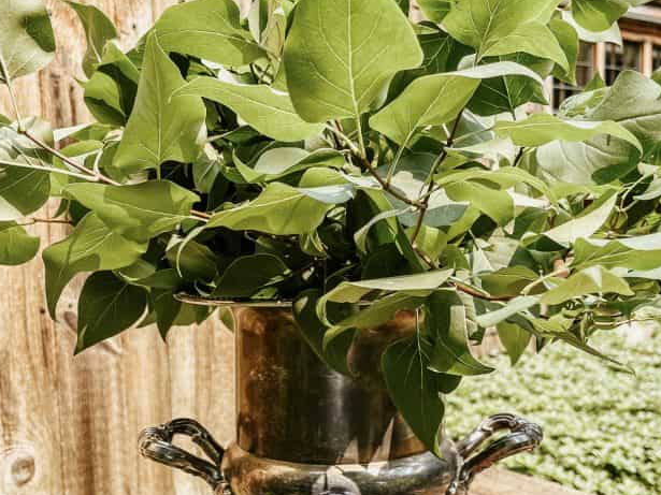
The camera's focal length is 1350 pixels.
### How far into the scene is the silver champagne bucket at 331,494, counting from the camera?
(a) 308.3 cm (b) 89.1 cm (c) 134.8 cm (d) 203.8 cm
b

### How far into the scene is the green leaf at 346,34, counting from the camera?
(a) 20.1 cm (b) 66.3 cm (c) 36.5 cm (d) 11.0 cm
b

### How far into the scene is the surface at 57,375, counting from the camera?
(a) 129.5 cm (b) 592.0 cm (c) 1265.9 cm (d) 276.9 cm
a

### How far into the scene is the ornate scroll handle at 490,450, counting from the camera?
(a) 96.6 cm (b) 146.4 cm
a

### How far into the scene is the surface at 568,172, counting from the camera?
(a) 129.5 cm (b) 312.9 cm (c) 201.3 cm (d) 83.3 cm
d

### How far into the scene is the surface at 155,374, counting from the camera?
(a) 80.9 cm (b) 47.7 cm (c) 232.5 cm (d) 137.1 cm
d

